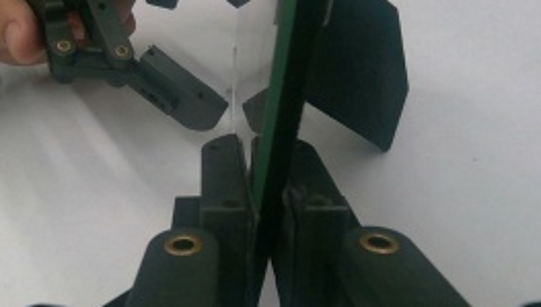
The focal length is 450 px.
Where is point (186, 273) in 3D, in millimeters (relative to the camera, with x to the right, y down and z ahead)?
(-12, 17, 63)

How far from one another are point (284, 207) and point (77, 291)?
0.135m

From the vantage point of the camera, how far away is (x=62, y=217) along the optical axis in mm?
205

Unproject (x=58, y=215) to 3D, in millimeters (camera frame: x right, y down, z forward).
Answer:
(-102, 30, 206)

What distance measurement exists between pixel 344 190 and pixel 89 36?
5.24 inches

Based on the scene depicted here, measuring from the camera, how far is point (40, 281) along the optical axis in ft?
0.597

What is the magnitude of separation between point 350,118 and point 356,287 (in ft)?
0.415

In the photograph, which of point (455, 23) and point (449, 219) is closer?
point (449, 219)

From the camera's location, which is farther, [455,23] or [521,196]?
[455,23]

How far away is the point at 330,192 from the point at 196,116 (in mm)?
130

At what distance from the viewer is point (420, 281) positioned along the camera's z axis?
2.52 inches

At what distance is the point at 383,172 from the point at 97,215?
132 millimetres

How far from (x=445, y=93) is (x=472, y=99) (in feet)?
0.041

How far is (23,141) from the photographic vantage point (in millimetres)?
246

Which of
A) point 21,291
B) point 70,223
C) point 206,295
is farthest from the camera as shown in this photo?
point 70,223

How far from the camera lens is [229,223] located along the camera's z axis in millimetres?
75

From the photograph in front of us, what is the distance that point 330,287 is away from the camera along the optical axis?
0.079 m

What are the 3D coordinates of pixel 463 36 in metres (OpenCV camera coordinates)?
(0.110, -0.068, 0.269)

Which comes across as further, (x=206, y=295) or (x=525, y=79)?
(x=525, y=79)

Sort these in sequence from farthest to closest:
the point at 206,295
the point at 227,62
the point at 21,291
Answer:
1. the point at 227,62
2. the point at 21,291
3. the point at 206,295

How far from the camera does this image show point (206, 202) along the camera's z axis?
7.6 cm

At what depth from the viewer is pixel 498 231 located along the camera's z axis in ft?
0.593

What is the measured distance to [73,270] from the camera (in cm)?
18.4
